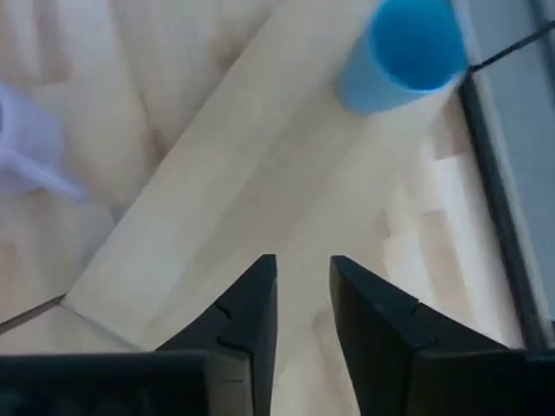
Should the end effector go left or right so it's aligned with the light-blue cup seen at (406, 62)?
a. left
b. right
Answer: b.
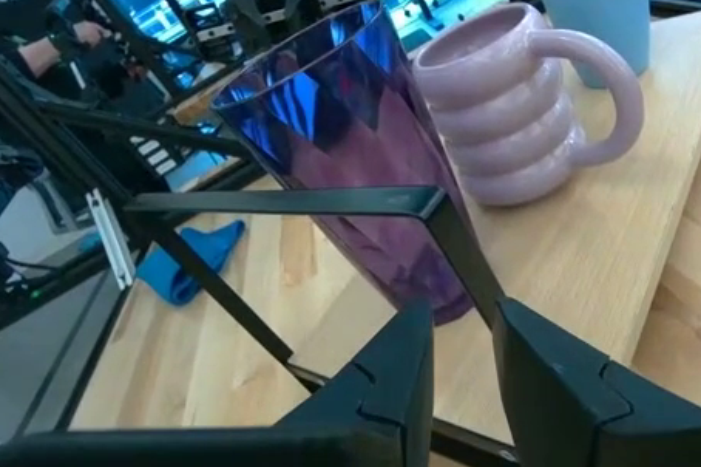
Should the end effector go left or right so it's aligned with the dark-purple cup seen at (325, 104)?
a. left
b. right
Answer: a.
